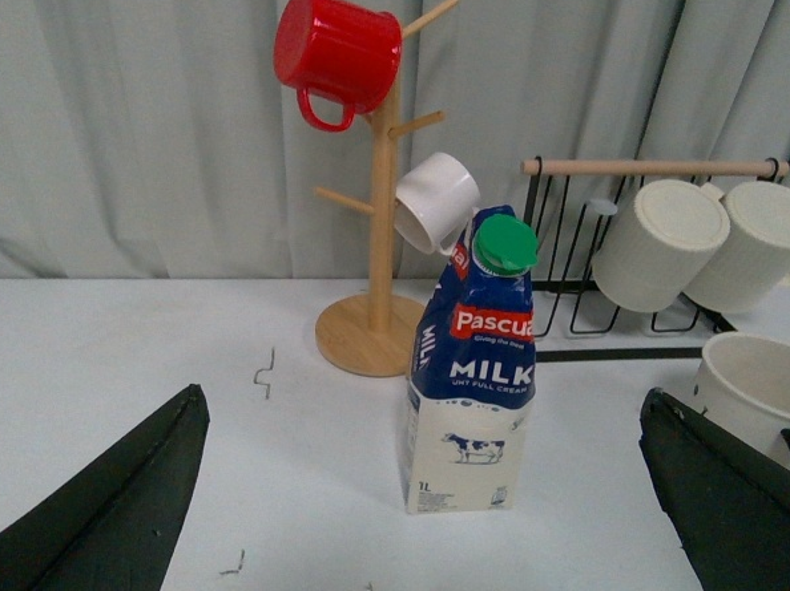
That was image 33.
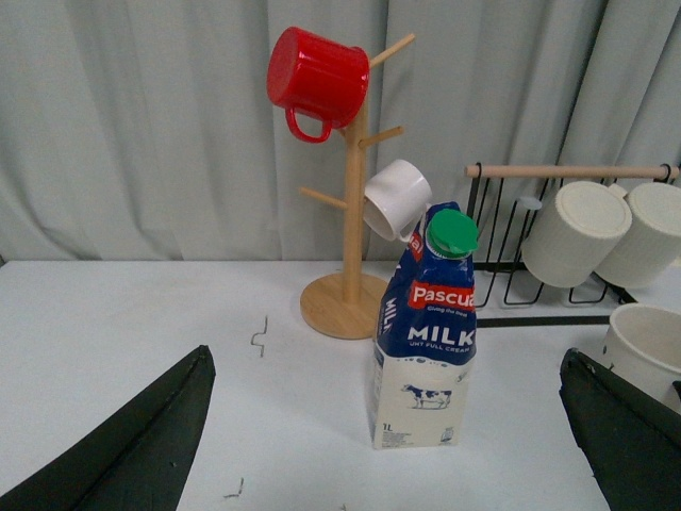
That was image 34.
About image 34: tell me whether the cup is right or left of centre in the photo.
right
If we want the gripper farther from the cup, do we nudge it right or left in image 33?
left
